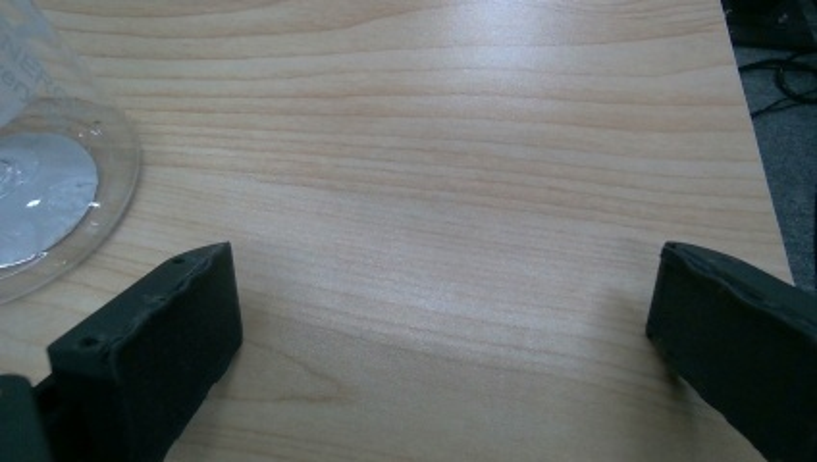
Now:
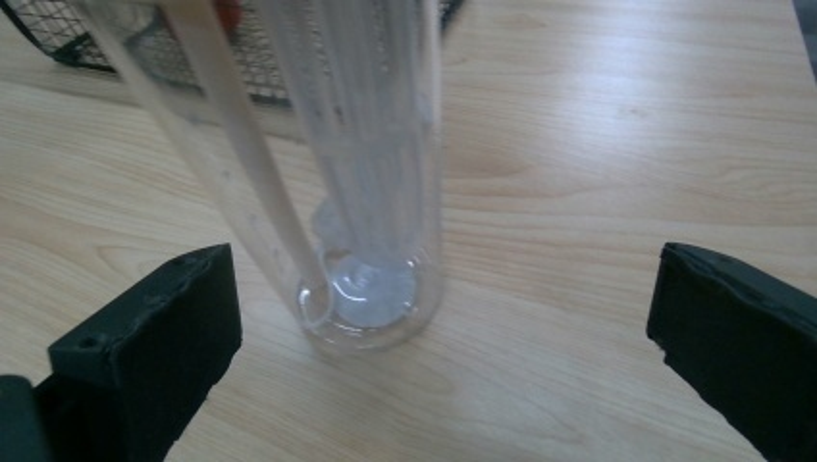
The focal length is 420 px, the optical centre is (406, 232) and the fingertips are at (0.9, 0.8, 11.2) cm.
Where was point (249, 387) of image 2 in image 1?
out of view
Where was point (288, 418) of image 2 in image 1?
out of view
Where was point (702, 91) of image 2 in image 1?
out of view
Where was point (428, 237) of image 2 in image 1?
[108, 104]
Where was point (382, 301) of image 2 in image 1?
[26, 219]
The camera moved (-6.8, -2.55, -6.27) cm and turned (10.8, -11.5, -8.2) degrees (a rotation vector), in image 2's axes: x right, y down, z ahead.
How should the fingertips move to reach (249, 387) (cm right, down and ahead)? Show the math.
Match in image 1: out of view, so can't triangulate
Depth by eye: about 17.8 cm
Right of the camera = (x - centre x) * depth / focal length = (249 - 406) * 17.8 / 420 = -6.7 cm
Down from the camera = (y - centre y) * depth / focal length = (387 - 232) * 17.8 / 420 = 6.6 cm
Offset = (right, down, depth) - fingertips = (-6.7, 6.6, 17.8) - (0.9, 0.8, 11.2) = (-7.6, 5.8, 6.6) cm
Between the fingers? no
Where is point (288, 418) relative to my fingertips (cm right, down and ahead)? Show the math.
Match in image 1: out of view, so can't triangulate
Depth by eye: about 16.8 cm
Right of the camera = (x - centre x) * depth / focal length = (288 - 406) * 16.8 / 420 = -4.7 cm
Down from the camera = (y - centre y) * depth / focal length = (418 - 232) * 16.8 / 420 = 7.4 cm
Offset = (right, down, depth) - fingertips = (-4.7, 7.4, 16.8) - (0.9, 0.8, 11.2) = (-5.6, 6.6, 5.6) cm
Between the fingers? no
